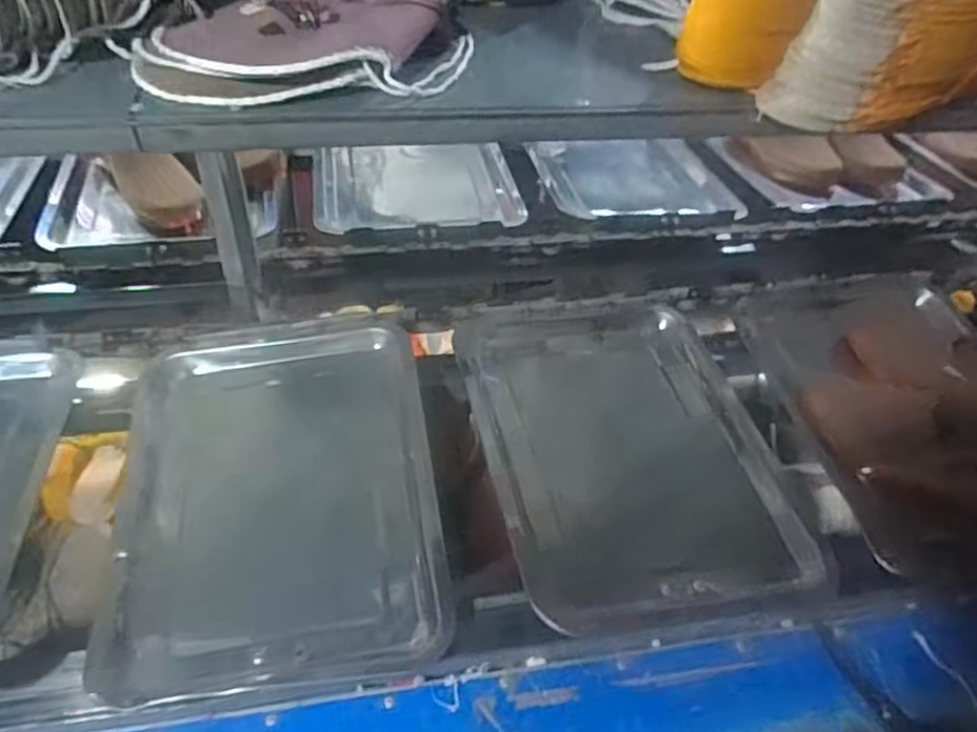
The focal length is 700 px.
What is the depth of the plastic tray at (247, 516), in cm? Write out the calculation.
Edge pixels: (271, 331), (271, 682)
Actual size ≈ 30.7 cm
Size in pixels = 682 − 331 = 351 px
Depth = focal length × actual size / size in pixels = 700 × 30.7 / 351 = 61.2 cm
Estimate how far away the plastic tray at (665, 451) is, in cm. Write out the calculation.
Edge pixels: (592, 306), (682, 615)
Actual size ≈ 30.4 cm
Size in pixels = √((682 − 592)² + (615 − 306)²) = 322 px
Depth = focal length × actual size / size in pixels = 700 × 30.4 / 322 = 66.1 cm
